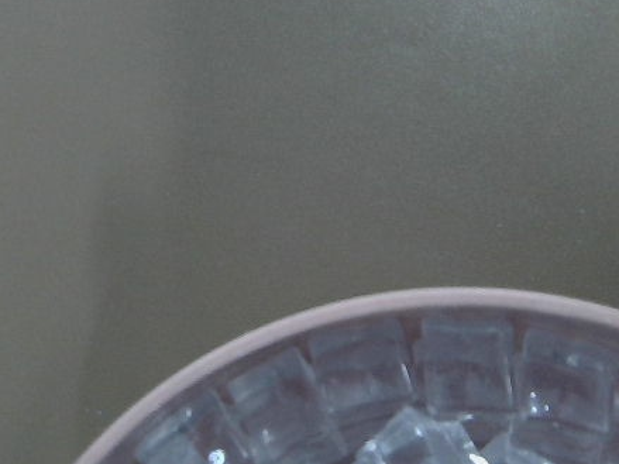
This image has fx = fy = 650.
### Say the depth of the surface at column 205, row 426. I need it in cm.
16.0cm.

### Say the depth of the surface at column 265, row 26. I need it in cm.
22.7cm.

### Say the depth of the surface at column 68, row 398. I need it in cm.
22.6cm.

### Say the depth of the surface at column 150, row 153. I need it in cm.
22.7cm.

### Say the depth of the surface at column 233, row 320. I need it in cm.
22.5cm.

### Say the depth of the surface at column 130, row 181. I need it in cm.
22.7cm.

